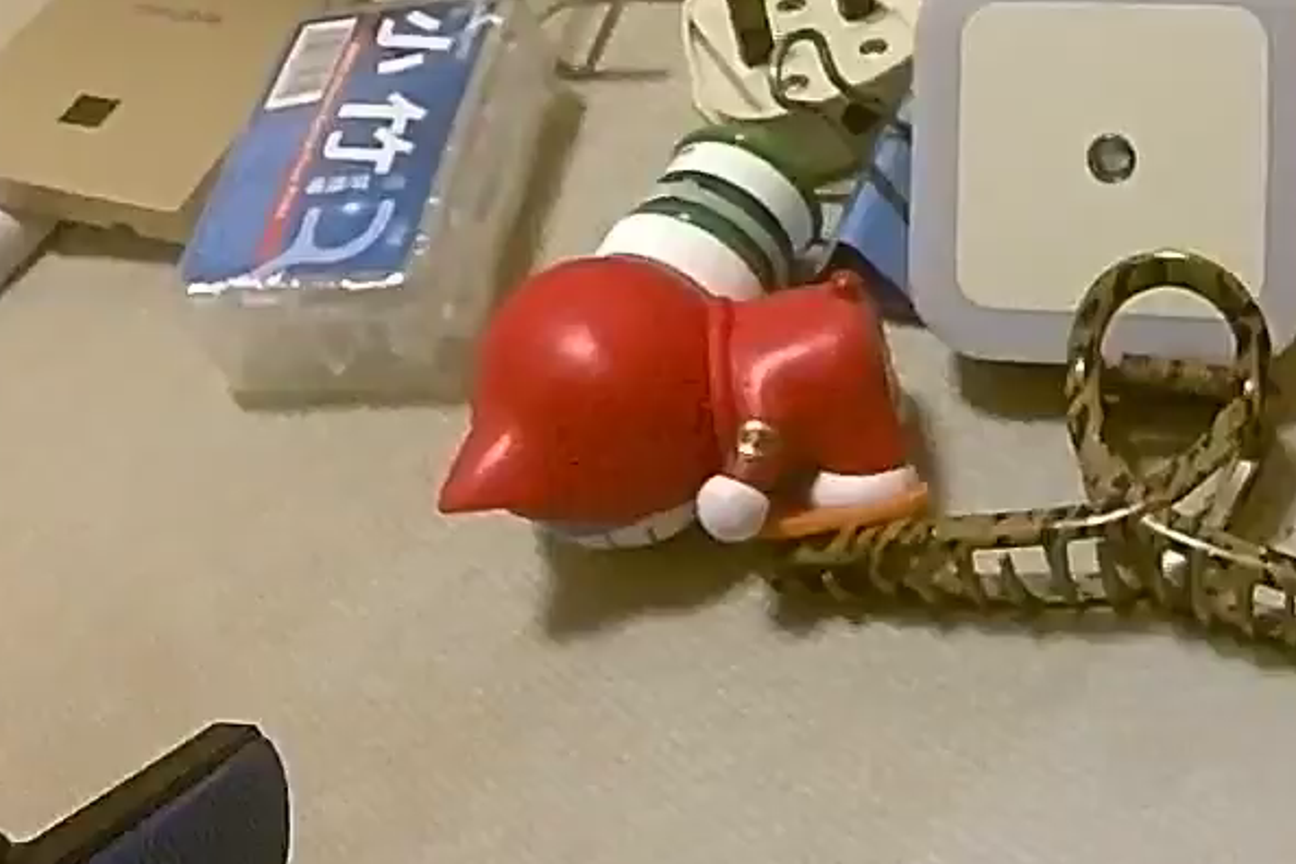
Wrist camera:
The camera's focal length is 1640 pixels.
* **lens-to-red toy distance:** 23.9 centimetres.
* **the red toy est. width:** 3.9 centimetres.
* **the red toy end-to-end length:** 6.4 centimetres.
